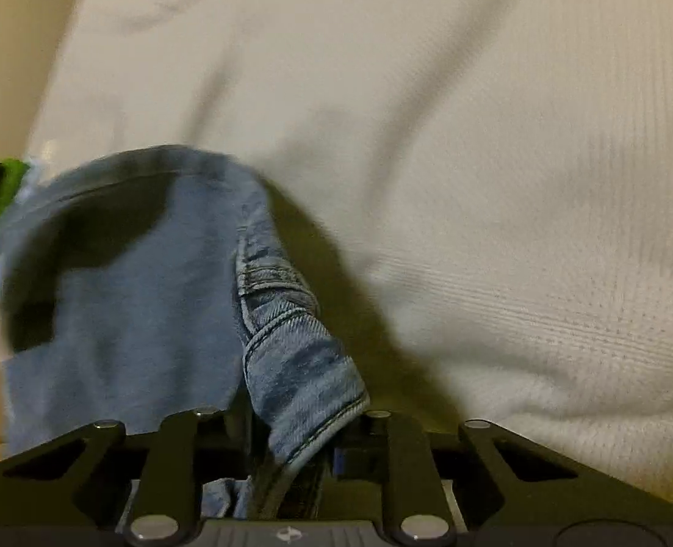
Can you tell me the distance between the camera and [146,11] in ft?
1.218

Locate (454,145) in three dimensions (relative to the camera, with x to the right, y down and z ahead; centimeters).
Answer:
(3.8, -4.1, 13.7)

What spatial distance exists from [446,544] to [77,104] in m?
0.625

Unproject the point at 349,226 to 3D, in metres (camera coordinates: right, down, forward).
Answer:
(0.005, -0.018, 0.169)

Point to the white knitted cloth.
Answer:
[570,151]

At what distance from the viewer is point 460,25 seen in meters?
0.134

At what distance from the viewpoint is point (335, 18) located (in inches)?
7.17

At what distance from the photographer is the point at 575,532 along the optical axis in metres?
0.050

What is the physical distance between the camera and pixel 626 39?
9.7 centimetres

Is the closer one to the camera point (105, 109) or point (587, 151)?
point (587, 151)

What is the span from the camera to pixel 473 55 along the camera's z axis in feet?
0.427

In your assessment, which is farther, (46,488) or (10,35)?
(10,35)

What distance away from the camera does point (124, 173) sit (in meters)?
0.177

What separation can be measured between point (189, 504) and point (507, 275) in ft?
0.332

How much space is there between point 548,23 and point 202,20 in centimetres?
26.0

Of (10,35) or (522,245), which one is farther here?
(10,35)

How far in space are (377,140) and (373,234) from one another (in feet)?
0.114

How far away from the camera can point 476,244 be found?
0.130 metres
